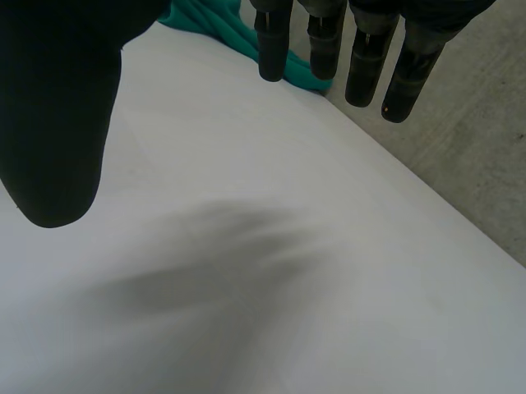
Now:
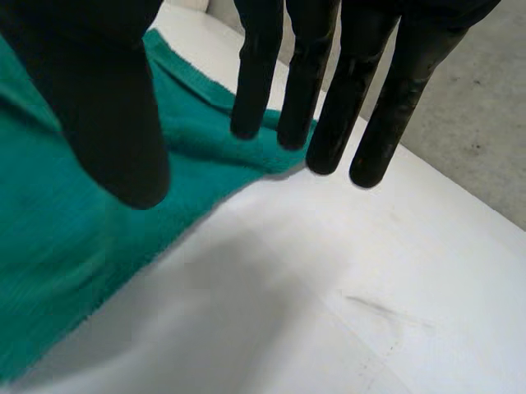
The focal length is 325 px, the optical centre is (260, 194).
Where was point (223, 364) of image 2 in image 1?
out of view
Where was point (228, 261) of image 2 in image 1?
[192, 364]
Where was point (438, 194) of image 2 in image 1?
[492, 271]
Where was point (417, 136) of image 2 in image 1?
[469, 196]
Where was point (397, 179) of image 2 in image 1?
[442, 247]
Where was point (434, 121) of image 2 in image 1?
[491, 180]
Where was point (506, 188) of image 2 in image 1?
out of view
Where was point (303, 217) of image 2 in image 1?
[316, 296]
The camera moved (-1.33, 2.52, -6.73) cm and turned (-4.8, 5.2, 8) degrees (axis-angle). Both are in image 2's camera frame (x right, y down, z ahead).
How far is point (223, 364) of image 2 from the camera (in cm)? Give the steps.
In image 1: out of view, so can't triangulate
Depth by eye ≈ 16.3 cm
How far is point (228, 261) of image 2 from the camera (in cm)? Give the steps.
In image 1: (192, 364)
Lens distortion: small
Corrected for the turn = (192, 364) rotated by (4.8, -5.2, -8) degrees = (186, 343)
Parallax in y = 343 - 261 = 82 px
Pixels from centre = 343 - 194 = 149 px
Depth = (focal length × move down - pixels from centre × move ahead) / parallax = (325 × 2.52 - 149 × (-6.73)) / 82 = (819 - (-1002.77)) / 82 = 1821.77 / 82 = 22.2 cm
